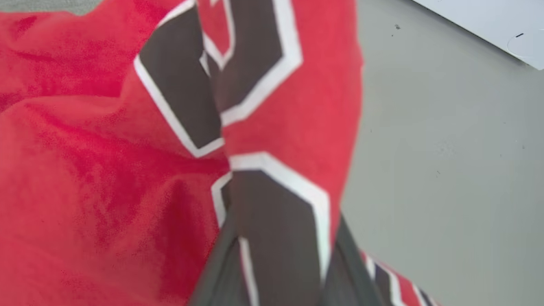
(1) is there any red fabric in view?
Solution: yes, there is
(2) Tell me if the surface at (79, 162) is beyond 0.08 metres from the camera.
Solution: yes
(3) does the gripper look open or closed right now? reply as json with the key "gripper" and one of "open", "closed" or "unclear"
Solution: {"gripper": "unclear"}
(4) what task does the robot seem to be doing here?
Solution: it seems to be handling a piece of red patterned cloth, maybe to fold or move it.
